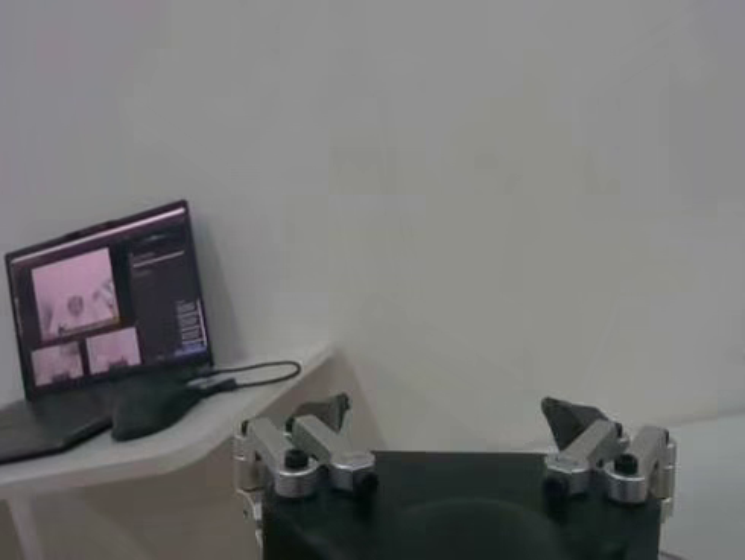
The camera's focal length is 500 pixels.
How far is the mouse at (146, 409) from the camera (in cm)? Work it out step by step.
Physical size ≈ 9.8 cm
Edge pixels: (113, 421), (204, 390)
Apparent size = sqrt((204 - 113)^2 + (421 - 390)^2) = 96 px
Distance from the camera = focal length * physical size / apparent size = 500 * 9.8 / 96 = 51.0 cm
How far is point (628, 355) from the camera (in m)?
0.657
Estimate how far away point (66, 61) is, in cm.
77.9
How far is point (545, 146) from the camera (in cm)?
64.7
